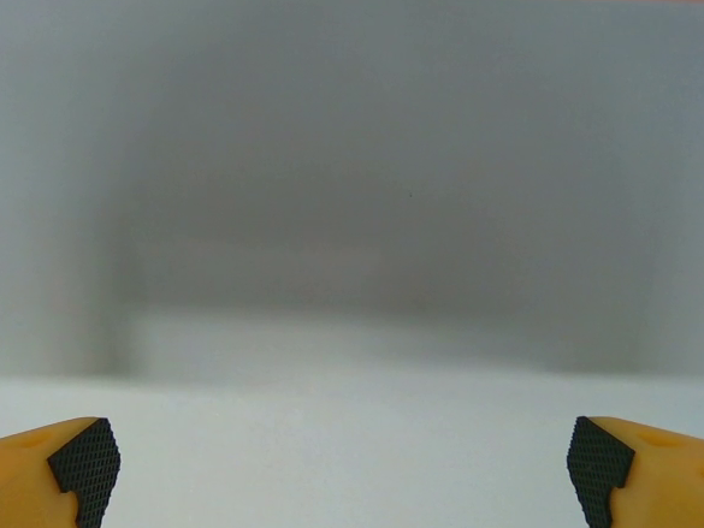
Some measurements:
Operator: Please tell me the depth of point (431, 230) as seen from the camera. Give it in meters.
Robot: 0.102
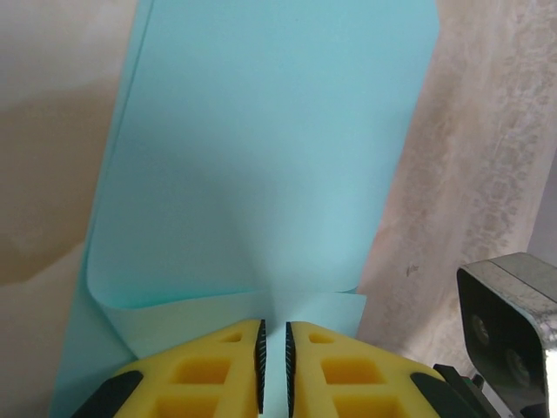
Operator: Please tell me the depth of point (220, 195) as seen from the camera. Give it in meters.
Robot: 0.076
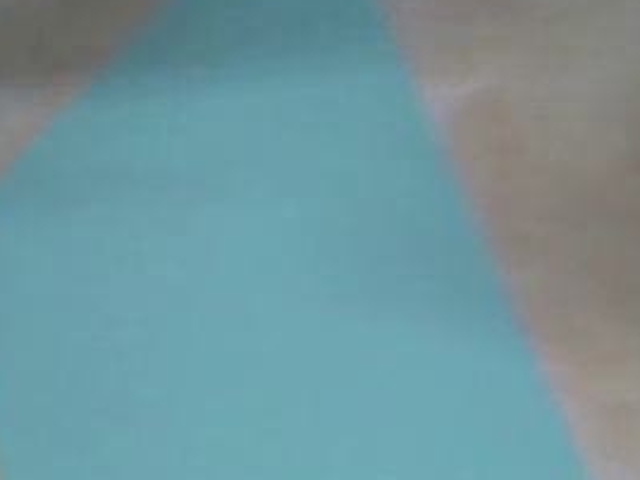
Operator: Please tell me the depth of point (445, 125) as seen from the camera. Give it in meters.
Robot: 0.213
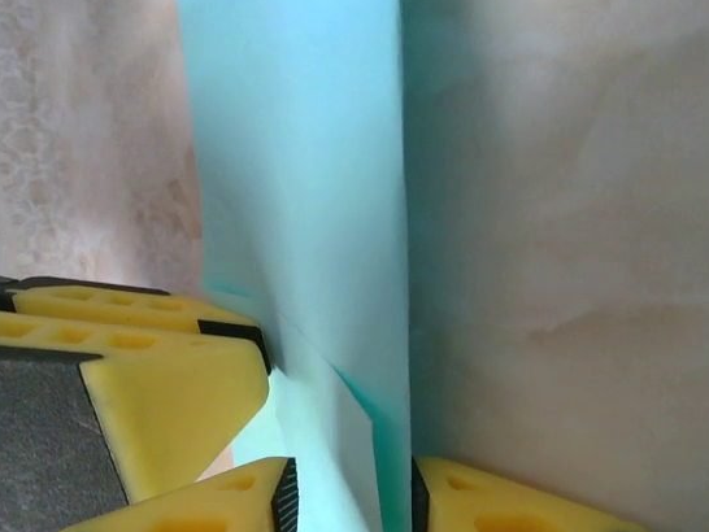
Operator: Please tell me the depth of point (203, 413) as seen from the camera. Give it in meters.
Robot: 0.104
